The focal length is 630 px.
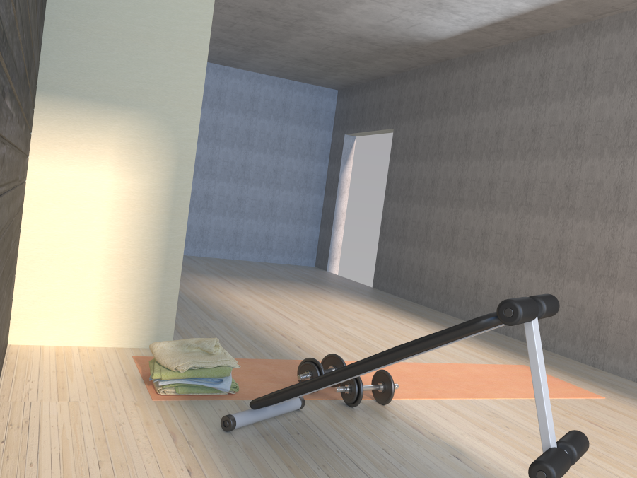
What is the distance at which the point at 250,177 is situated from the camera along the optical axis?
30.4ft

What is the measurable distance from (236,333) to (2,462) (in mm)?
2384

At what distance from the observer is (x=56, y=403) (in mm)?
2609

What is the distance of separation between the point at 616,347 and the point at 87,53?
4.12 meters

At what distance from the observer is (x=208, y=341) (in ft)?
10.2

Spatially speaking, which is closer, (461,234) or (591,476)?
(591,476)

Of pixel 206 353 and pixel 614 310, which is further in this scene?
pixel 614 310

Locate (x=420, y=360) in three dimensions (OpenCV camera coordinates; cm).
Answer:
(69, 83, 428)

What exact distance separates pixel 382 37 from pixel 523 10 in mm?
1680

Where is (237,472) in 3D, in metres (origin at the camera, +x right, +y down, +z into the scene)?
(-0.28, 0.81, 2.19)

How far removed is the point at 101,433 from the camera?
2.36 metres

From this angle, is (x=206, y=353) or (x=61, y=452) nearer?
(x=61, y=452)

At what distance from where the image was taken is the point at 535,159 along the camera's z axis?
18.5 feet

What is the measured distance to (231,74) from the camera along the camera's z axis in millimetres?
8992

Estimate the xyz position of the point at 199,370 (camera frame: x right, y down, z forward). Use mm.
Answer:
(-548, 608, 2901)

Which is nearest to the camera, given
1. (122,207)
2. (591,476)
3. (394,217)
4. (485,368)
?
(591,476)

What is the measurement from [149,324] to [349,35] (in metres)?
4.13

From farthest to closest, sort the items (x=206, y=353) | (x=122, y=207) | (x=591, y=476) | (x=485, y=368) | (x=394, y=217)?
(x=394, y=217)
(x=485, y=368)
(x=122, y=207)
(x=206, y=353)
(x=591, y=476)

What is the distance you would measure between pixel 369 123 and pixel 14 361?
634 centimetres

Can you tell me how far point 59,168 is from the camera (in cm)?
338

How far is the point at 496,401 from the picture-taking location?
3.52 m

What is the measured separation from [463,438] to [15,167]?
2155mm

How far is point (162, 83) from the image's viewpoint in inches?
140
